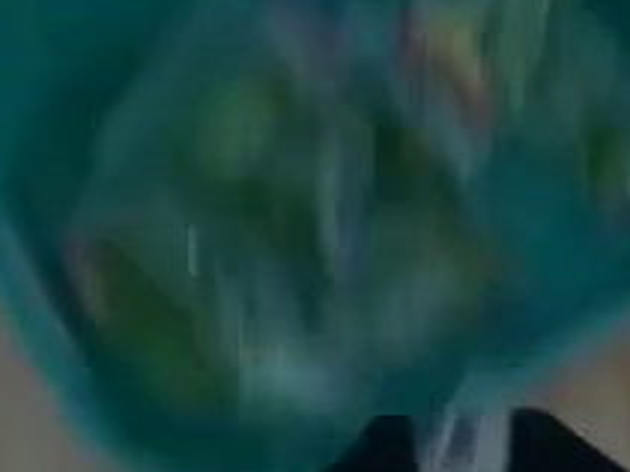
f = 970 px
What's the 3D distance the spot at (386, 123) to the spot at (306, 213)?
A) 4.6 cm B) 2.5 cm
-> B
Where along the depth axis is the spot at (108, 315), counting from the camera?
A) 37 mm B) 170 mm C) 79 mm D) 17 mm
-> B
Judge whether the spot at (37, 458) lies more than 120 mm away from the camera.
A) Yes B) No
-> A
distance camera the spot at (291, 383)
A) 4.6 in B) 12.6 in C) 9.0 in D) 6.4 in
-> D
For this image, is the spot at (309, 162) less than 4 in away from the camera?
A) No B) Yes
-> A
